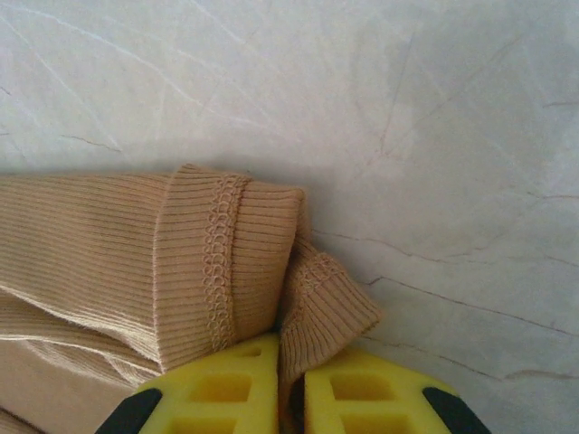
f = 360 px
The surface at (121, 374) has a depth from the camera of 4.5 in.
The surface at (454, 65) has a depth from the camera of 2.4 in.
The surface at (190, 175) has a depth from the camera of 3.2 in.
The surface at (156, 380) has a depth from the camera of 2.6 in.
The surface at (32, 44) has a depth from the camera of 3.9 in.
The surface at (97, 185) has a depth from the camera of 3.7 in.
